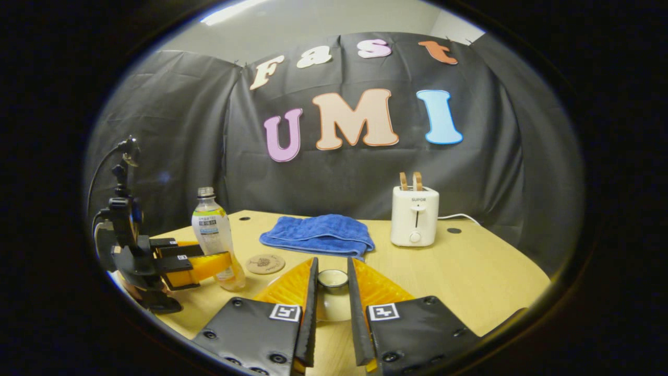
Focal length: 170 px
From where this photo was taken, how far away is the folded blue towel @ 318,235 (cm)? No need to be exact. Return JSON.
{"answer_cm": 45}
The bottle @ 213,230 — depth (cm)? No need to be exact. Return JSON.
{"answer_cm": 19}
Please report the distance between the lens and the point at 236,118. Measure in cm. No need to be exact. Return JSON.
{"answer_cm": 92}
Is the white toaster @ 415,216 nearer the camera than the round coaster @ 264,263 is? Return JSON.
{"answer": false}
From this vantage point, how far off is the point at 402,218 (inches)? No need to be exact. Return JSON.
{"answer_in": 16}
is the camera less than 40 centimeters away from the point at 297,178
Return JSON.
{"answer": false}
